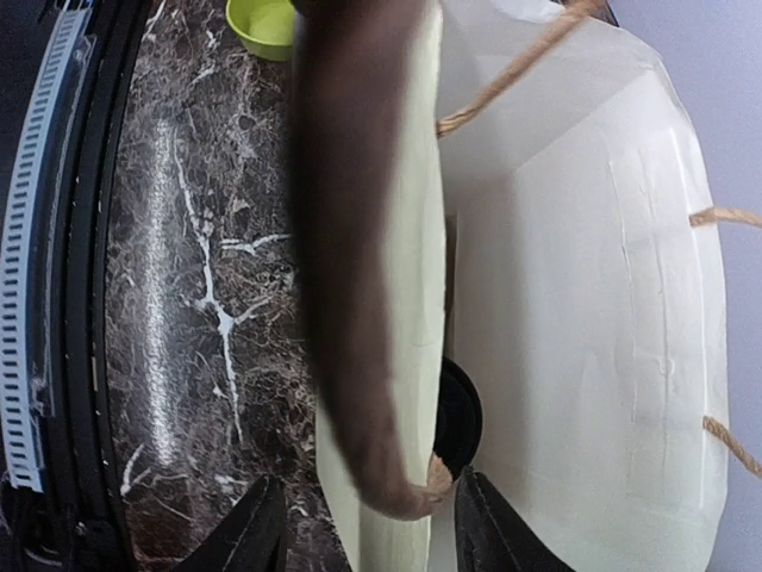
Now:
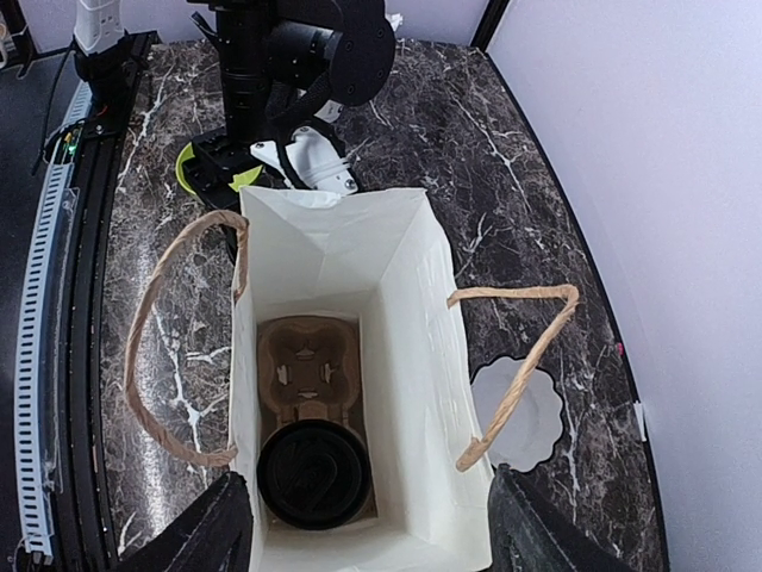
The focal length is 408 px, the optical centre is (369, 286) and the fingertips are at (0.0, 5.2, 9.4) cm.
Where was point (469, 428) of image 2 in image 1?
[699, 403]
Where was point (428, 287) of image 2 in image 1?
[636, 193]
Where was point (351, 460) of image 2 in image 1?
[466, 411]
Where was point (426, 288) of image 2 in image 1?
[633, 194]
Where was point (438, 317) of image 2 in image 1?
[660, 237]
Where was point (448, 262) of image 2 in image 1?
[693, 165]
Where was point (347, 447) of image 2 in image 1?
[462, 393]
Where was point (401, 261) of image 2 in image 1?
[573, 149]
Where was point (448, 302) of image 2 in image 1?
[692, 219]
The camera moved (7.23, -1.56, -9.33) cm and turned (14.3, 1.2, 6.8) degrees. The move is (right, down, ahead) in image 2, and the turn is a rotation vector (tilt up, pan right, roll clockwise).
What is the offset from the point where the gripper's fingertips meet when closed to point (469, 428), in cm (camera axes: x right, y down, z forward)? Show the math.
Same point in image 1: (699, 403)
Lens distortion: too large to triangulate
Depth by eye ≈ 19.5 cm
Right of the camera ≈ 5.1 cm
Down from the camera ≈ 7.2 cm
Offset = (right, down, depth) - fingertips = (5.1, 7.2, 19.5) - (0.0, 5.2, 9.4) = (5.1, 2.0, 10.1) cm
Between the fingers? no
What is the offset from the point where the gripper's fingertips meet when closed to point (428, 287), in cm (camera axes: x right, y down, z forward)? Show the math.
Same point in image 1: (636, 193)
Lens distortion: too large to triangulate
Depth by eye ≈ 24.7 cm
Right of the camera = (x - centre x) × depth / focal length = (428 - 369) × 24.7 / 408 = 3.6 cm
Down from the camera = (y - centre y) × depth / focal length = (287 - 286) × 24.7 / 408 = 0.1 cm
Offset = (right, down, depth) - fingertips = (3.6, 0.1, 24.7) - (0.0, 5.2, 9.4) = (3.6, -5.1, 15.3) cm
Between the fingers? no
